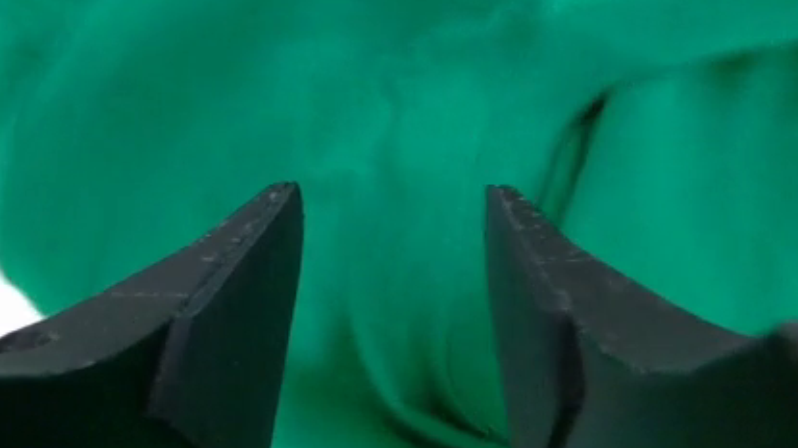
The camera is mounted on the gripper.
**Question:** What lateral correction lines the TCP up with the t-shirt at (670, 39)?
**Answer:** It comes to 5.8 cm to the right.

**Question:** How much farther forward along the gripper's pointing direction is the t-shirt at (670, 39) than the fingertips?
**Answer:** Still 2.8 cm.

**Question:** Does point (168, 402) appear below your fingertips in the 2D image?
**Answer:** Yes.

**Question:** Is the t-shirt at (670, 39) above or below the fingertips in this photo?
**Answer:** The t-shirt at (670, 39) appears above the fingertips in the photo.

